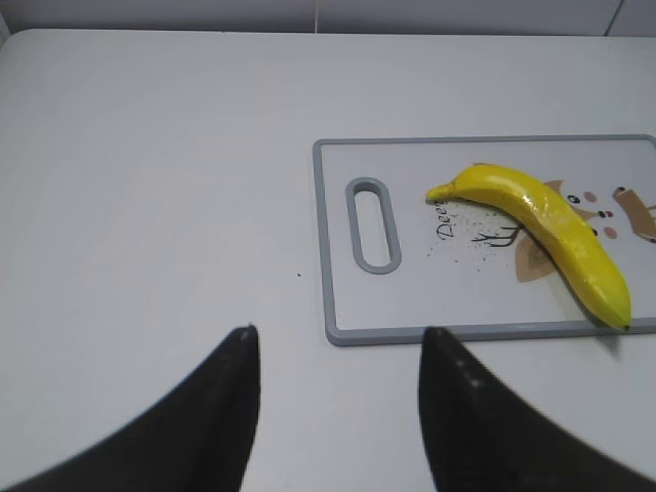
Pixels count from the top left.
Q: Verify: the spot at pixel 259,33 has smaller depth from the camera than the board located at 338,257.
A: no
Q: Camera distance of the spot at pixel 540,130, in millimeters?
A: 534 millimeters
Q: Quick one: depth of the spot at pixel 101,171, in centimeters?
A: 47.8 centimeters
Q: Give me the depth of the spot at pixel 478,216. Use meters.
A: 0.451 meters
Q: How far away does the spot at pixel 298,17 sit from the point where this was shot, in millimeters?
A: 644 millimeters
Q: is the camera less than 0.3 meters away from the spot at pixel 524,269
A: no
